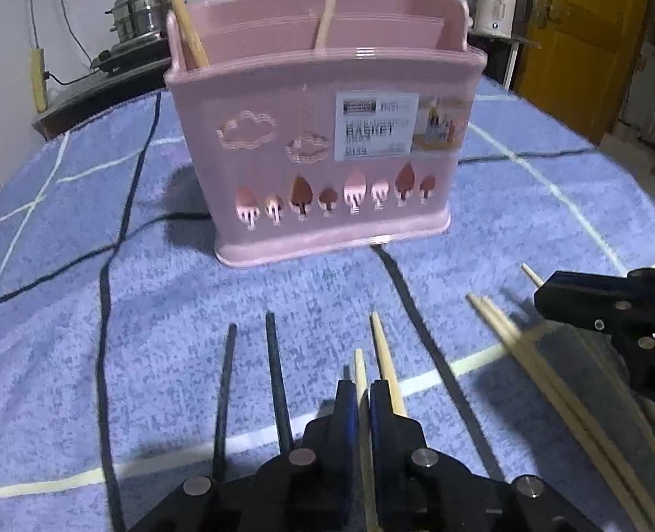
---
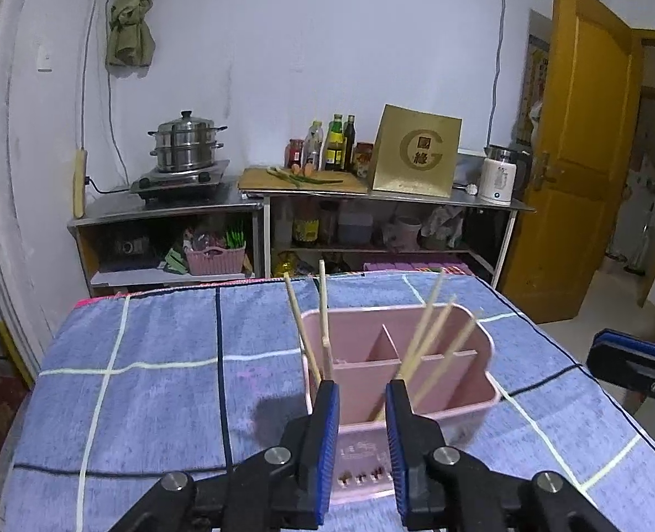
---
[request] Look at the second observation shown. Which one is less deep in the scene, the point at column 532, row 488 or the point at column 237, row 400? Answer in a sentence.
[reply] The point at column 532, row 488 is closest.
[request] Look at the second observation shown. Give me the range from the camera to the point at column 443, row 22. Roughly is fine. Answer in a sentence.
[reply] It's roughly 50 inches from the lens.
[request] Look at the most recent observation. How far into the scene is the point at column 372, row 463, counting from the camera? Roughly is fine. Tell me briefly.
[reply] Depth: 9 inches.
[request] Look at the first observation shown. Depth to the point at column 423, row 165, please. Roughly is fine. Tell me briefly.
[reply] 7 inches.
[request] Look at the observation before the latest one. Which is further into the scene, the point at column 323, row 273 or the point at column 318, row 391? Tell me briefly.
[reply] The point at column 323, row 273.
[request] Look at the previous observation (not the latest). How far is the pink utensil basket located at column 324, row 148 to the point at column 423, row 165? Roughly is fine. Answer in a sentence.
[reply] I get 2 inches.
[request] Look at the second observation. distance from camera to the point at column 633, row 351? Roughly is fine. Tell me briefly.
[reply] About 4 inches from the camera.
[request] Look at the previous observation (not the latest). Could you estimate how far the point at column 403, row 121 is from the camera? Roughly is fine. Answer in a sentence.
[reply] It's about 6 inches away.
